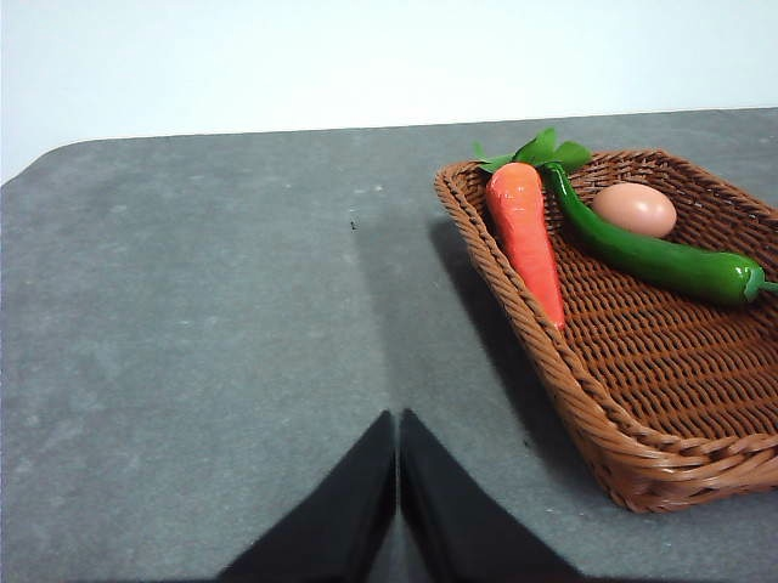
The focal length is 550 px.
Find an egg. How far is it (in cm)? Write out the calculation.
Position in the image: (632, 208)
Opposite edges: (599, 192), (675, 224)
Apparent span = sqrt((675 - 599)**2 + (224 - 192)**2) = 82 px
True span ~ 5.8 cm
Distance from the camera = focal length * true span / apparent span = 550 * 5.8 / 82 = 38.9 cm
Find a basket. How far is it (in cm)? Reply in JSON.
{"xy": [632, 351], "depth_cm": 31.4}
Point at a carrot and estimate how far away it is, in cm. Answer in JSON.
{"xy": [529, 238], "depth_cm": 35.0}
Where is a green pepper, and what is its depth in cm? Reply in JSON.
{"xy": [658, 258], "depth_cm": 35.6}
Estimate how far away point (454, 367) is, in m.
0.323
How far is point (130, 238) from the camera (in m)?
0.467
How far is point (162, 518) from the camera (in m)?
0.243
